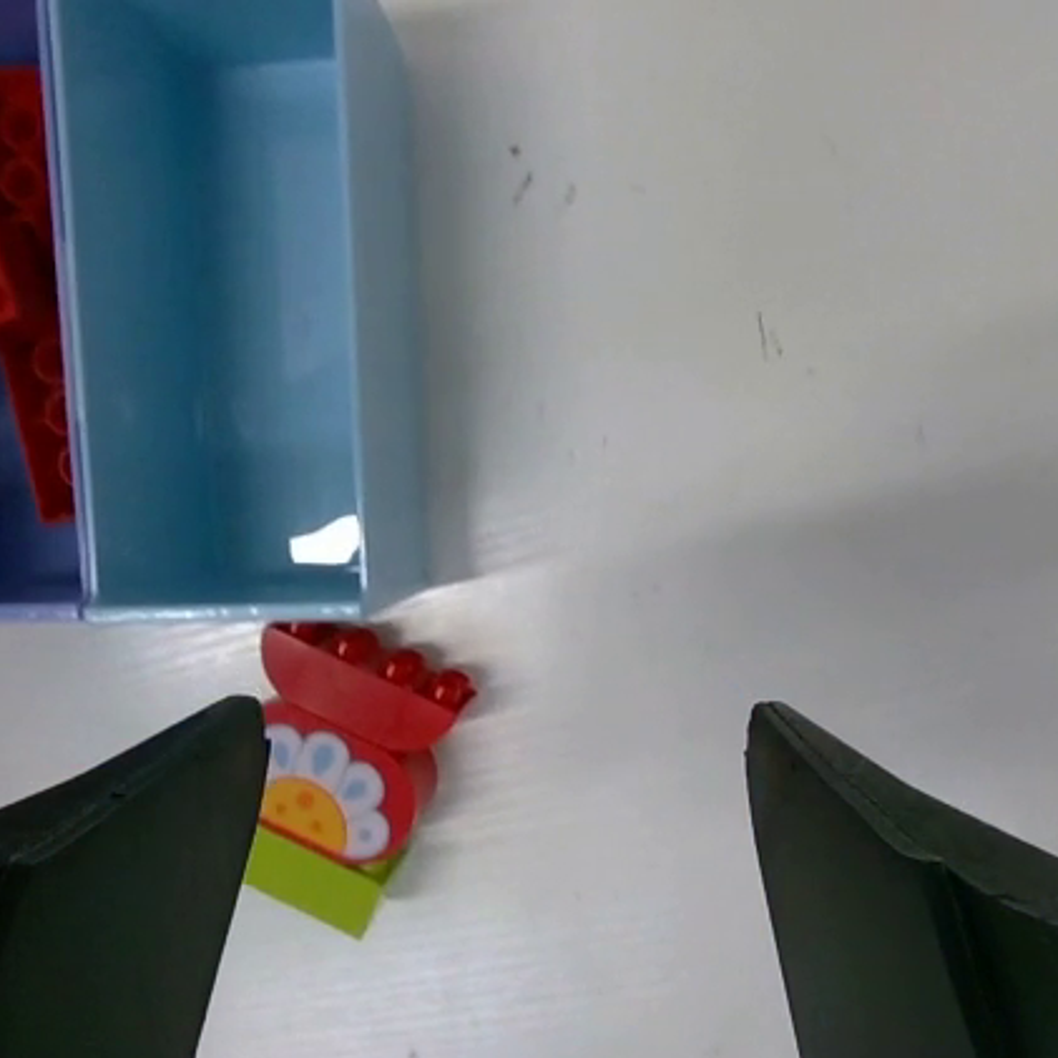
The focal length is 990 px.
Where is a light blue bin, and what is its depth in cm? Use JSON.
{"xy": [229, 131], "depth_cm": 30.6}
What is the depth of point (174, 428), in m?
0.29
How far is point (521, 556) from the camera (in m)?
0.31
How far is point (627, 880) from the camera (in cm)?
31.6
